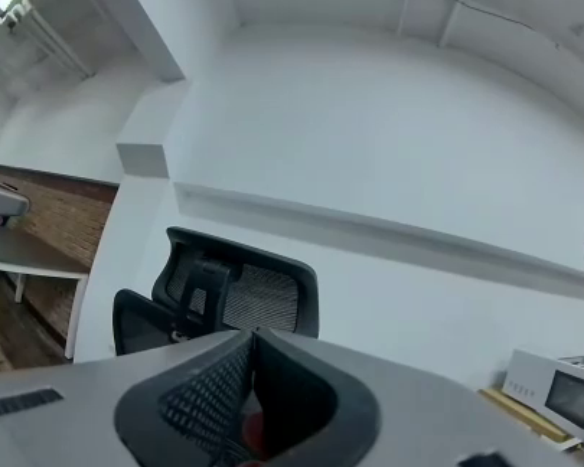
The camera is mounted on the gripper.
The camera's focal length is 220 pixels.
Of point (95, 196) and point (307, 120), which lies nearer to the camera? point (307, 120)
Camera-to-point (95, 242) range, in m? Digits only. 1.28
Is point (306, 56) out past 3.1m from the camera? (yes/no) No
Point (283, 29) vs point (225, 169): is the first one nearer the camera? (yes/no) No
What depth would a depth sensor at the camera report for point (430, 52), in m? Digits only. 1.25
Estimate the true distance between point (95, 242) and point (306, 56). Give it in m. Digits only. 2.10
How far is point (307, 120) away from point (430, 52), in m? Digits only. 1.24
